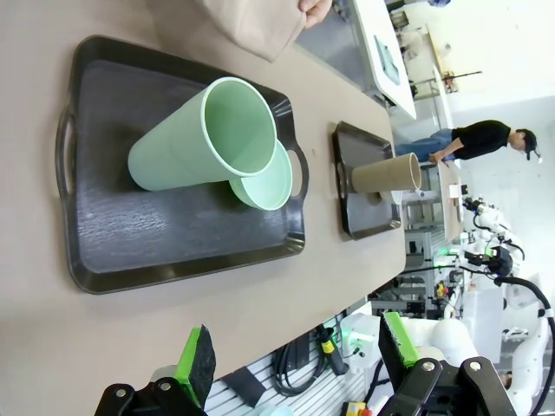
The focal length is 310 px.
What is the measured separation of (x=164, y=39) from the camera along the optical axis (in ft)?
1.250

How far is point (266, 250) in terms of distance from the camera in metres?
0.497

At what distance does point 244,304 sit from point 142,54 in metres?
0.380

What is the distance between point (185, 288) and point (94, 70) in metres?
0.294

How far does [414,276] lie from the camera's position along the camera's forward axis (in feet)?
7.516

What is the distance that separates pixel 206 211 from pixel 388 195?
609mm

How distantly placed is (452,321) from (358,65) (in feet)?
10.341

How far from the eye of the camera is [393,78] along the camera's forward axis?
123.8 cm

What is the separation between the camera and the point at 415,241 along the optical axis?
7.701 ft

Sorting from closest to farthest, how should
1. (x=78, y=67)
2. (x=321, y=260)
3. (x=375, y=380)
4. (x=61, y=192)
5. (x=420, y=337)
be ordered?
1. (x=61, y=192)
2. (x=78, y=67)
3. (x=321, y=260)
4. (x=420, y=337)
5. (x=375, y=380)

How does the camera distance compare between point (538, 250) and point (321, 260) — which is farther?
point (538, 250)

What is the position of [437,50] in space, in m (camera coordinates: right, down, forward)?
(2.251, -2.285, 3.619)

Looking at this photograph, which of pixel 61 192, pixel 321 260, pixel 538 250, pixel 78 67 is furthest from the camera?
pixel 538 250

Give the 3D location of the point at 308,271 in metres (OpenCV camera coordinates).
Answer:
(0.059, 0.113, 0.598)

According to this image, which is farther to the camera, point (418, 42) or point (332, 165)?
point (418, 42)

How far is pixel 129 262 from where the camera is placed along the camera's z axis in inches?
12.87

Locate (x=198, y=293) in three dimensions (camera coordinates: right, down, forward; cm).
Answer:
(-10.5, 10.7, 40.1)

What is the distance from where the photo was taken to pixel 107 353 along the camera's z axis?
29.1 centimetres

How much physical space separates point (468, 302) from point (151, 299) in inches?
97.73

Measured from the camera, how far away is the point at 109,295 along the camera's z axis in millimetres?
305

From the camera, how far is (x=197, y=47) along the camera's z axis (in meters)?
0.429

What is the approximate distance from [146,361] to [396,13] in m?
5.472

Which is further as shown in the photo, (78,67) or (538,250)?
(538,250)
